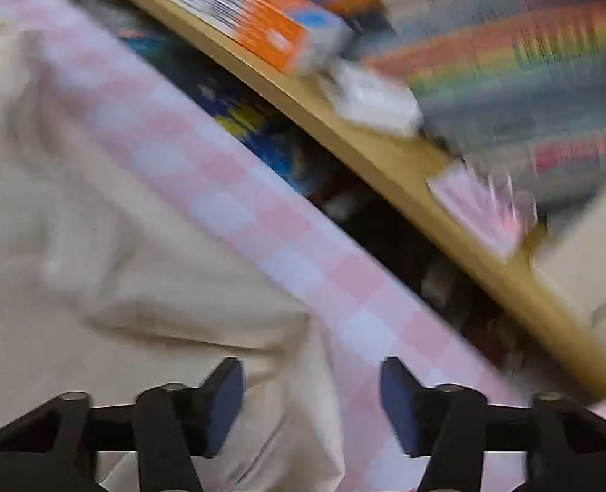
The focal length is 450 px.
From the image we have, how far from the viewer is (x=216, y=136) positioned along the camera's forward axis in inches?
10.71

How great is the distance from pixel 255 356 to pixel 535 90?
0.24m

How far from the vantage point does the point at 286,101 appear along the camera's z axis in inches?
11.24

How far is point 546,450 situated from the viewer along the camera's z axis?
6.3 centimetres

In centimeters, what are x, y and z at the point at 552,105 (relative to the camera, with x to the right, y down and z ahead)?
(15.9, -9.1, 25.5)

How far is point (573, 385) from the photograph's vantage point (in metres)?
0.24

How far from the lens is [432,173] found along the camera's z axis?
10.90 inches

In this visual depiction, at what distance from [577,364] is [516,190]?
4.78 inches

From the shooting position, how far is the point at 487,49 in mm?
270

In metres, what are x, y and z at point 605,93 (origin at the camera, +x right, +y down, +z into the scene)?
(0.187, -0.096, 0.231)

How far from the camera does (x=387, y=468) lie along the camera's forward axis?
0.18m

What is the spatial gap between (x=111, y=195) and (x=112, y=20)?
0.23 m

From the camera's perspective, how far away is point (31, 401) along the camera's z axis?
14.0cm

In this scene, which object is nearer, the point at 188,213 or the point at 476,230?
the point at 188,213

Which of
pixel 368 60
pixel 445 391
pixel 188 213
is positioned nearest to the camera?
pixel 445 391

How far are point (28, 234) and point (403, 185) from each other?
0.660 ft

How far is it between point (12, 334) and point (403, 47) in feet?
0.98

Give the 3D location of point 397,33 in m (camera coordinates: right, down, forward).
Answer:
(0.068, -0.155, 0.306)

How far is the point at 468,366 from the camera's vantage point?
0.23 m

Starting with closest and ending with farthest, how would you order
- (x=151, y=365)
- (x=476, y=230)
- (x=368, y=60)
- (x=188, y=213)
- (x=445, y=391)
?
1. (x=445, y=391)
2. (x=151, y=365)
3. (x=188, y=213)
4. (x=476, y=230)
5. (x=368, y=60)

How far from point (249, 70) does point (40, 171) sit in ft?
0.51

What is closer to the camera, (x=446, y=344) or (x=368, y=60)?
(x=446, y=344)

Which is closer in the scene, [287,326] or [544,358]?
[287,326]
